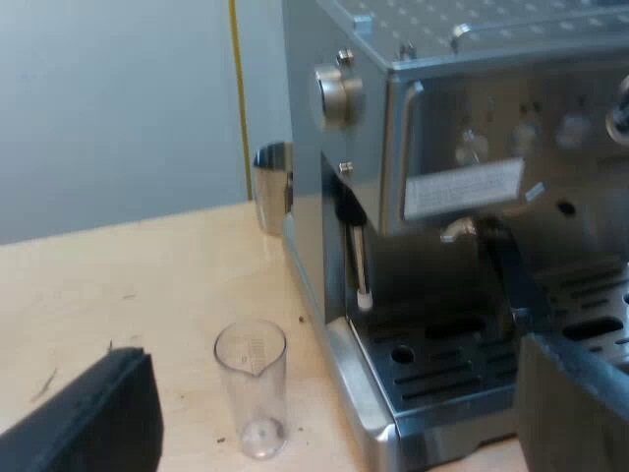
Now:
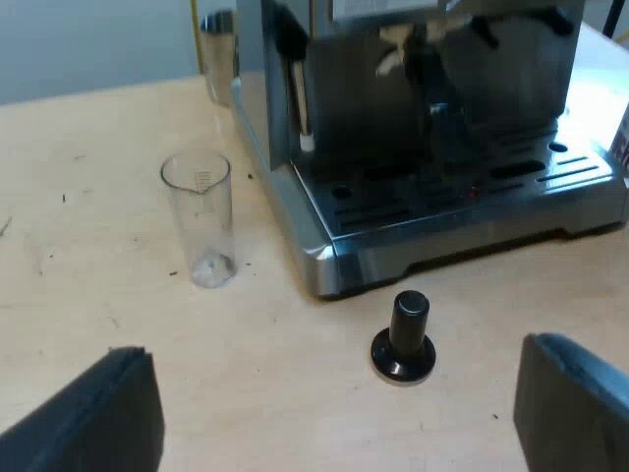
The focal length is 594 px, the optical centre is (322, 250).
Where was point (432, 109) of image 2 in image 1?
[514, 314]
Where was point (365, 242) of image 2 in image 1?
[430, 420]
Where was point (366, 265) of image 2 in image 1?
[431, 445]
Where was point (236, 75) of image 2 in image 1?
[288, 210]
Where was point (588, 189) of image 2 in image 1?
out of view
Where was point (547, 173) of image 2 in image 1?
[626, 334]
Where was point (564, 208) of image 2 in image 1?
out of view
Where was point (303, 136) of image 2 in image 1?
[360, 294]
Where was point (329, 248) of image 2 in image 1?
[391, 427]
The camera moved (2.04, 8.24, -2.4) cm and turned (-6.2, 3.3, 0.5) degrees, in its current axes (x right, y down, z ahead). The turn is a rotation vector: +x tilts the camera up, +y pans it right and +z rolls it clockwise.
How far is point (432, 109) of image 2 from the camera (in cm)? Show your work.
Match in image 1: (514, 314)
Lens distortion: small
With the camera's turn undone = (514, 314) rotated by (6.2, -3.3, -0.5) degrees = (476, 247)
Shift in y = 247 - 109 = 138 px
Pixels from centre = 247 - 250 = -3 px
Depth = (focal length * move down - pixels from centre * move ahead) / shift = (594 * 8.24 - (-3) * (-2.4)) / 138 = (4894.56 - 7.2) / 138 = 4887.36 / 138 = 35.4 cm
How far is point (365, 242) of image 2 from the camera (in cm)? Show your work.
Match in image 1: (430, 420)
Lens distortion: small
With the camera's turn undone = (430, 420) rotated by (6.2, -3.3, -0.5) degrees = (394, 350)
Shift in y = 350 - 242 = 108 px
Pixels from centre = 350 - 250 = 100 px
Depth = (focal length * move down - pixels from centre * move ahead) / shift = (594 * 8.24 - 100 * (-2.4)) / 108 = (4894.56 - (-240)) / 108 = 5134.56 / 108 = 47.5 cm
